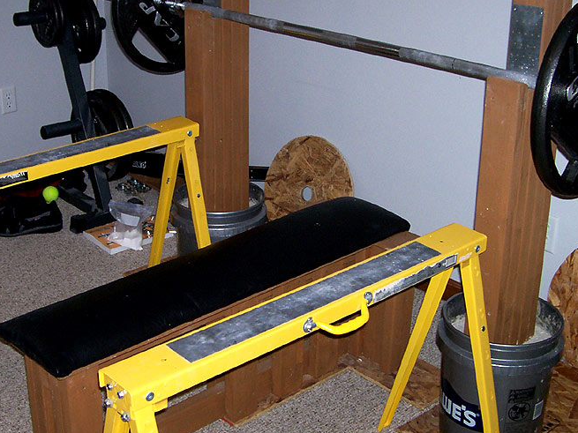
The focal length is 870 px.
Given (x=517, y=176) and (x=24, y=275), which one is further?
(x=24, y=275)

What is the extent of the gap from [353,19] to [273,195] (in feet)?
2.81

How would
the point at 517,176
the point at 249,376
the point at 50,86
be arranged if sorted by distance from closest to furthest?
the point at 517,176 → the point at 249,376 → the point at 50,86

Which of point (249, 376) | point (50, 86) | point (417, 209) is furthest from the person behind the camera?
point (50, 86)

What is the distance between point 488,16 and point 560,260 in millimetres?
861

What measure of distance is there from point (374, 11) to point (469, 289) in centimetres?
147

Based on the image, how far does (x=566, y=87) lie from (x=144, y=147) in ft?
4.54

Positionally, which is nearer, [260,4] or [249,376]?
[249,376]

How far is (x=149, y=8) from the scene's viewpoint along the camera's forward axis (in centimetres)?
314

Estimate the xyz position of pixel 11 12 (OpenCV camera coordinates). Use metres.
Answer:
(-1.31, -0.96, 4.15)

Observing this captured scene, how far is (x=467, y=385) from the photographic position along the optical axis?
2351mm

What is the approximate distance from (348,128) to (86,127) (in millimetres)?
1174

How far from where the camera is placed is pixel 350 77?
3438mm

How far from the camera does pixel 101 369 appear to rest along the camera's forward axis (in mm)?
1612

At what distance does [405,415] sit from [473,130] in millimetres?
1042

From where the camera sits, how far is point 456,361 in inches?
92.1

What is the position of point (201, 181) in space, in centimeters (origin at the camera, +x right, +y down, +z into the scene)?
(-31, -12, 310)

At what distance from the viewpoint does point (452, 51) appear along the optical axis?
3059mm

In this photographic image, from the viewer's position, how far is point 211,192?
3.14m

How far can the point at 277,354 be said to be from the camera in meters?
2.65

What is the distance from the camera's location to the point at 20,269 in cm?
350

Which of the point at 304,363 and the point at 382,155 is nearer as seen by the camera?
the point at 304,363

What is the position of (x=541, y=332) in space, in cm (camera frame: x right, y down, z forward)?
(72, 33, 249)
